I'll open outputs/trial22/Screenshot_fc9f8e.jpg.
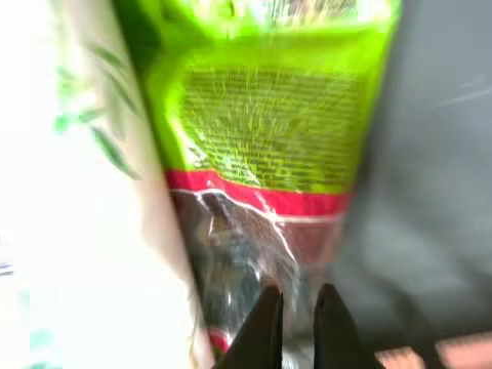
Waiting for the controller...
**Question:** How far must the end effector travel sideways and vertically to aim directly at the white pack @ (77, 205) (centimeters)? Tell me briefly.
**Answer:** Adjust 6.9 centimeters to the left and 1.9 centimeters up.

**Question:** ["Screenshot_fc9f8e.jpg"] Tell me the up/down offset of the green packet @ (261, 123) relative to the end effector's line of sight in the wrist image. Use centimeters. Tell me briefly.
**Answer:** 4.2 centimeters up in the tool frame.

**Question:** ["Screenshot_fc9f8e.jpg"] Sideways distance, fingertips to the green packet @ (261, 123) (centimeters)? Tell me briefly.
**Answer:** 0.9 centimeters to the left to line up with the green packet @ (261, 123).

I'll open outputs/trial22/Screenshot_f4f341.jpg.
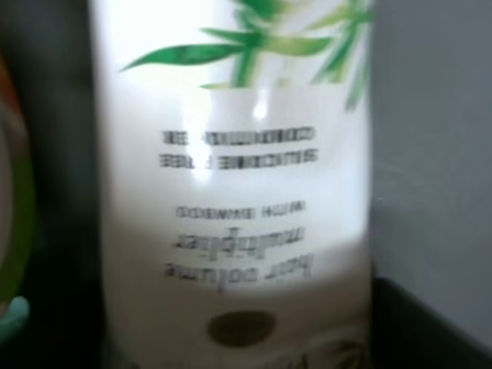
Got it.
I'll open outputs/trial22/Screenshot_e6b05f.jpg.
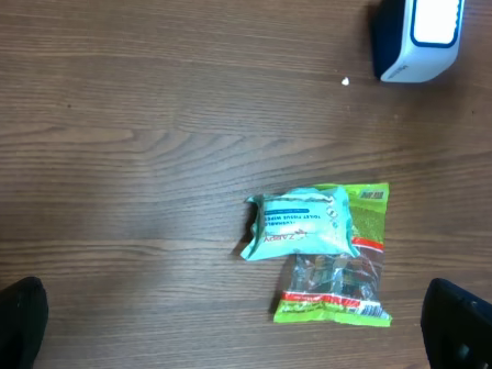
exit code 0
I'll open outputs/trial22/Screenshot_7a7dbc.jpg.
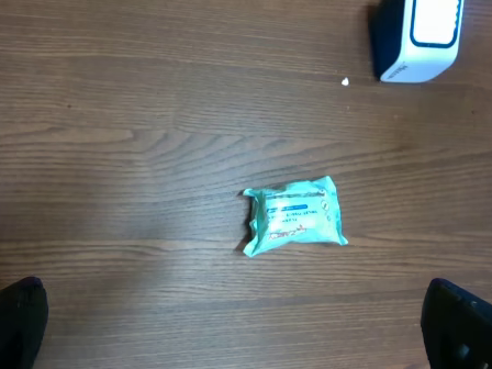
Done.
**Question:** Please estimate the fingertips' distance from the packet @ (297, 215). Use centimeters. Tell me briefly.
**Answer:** 30.6 centimeters away.

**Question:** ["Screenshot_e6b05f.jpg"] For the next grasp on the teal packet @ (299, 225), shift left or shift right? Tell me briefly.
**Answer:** Right for the teal packet @ (299, 225).

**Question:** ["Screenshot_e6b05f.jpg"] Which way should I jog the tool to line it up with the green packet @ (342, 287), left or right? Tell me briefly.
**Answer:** Right.

